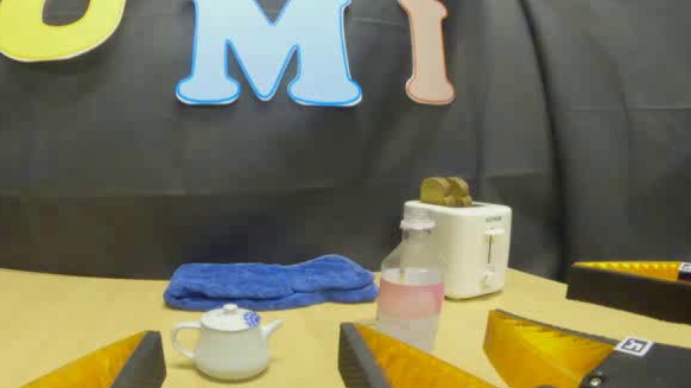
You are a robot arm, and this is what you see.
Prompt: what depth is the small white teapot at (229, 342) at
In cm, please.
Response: 34.6 centimeters

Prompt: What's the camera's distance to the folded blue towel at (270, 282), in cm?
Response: 62.2 centimeters

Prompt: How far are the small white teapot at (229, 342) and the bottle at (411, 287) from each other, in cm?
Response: 18.9 centimeters

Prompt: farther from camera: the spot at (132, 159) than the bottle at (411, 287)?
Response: yes

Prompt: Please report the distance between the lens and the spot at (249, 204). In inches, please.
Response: 28.4 inches

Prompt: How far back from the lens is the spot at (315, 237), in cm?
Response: 78.1 centimeters

